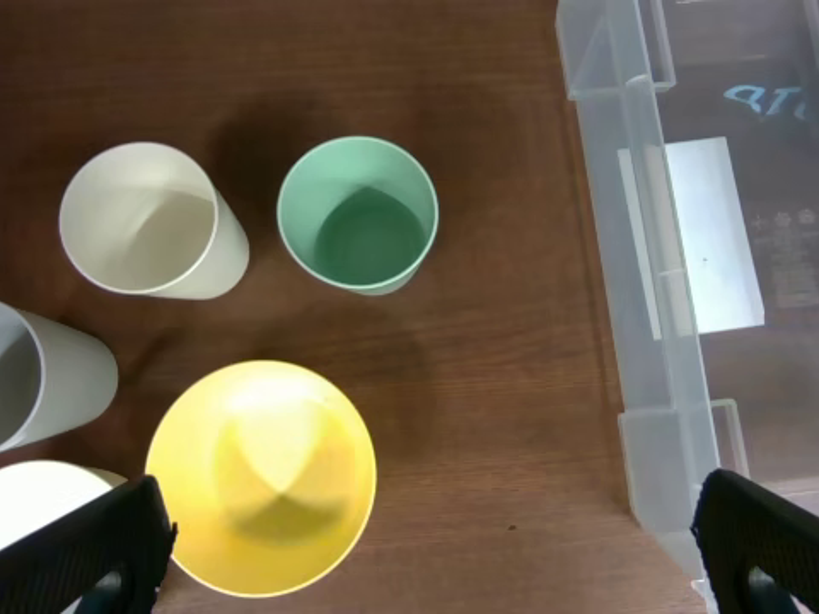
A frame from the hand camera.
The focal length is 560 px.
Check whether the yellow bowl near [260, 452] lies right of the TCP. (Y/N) N
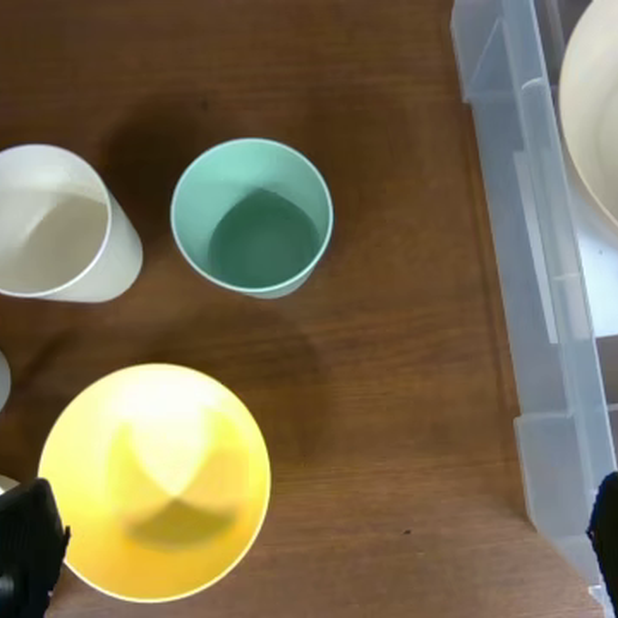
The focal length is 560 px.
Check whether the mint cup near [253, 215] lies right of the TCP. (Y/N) N
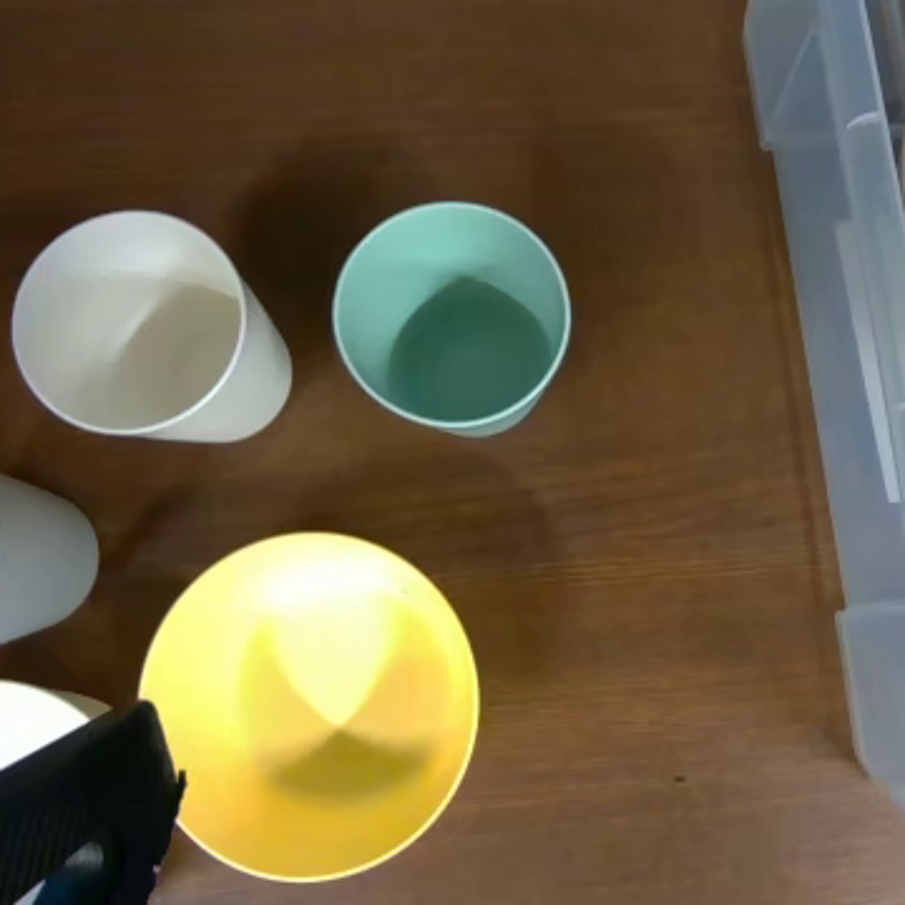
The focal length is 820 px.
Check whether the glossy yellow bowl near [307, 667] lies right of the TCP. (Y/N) N
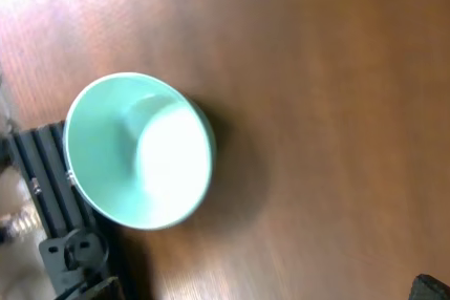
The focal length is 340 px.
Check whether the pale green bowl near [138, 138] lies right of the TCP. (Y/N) N
